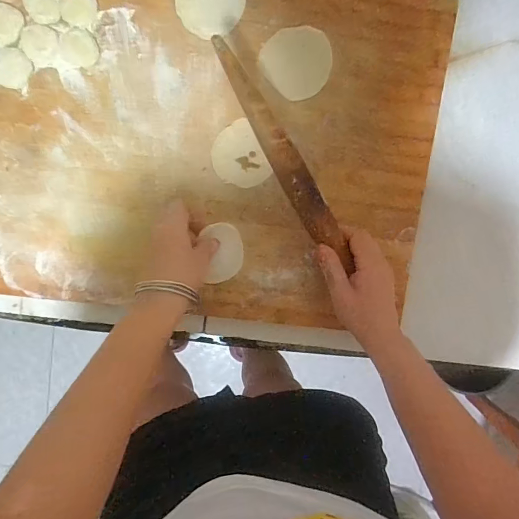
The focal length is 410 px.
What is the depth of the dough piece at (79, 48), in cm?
40.4
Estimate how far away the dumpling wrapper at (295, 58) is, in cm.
42.1
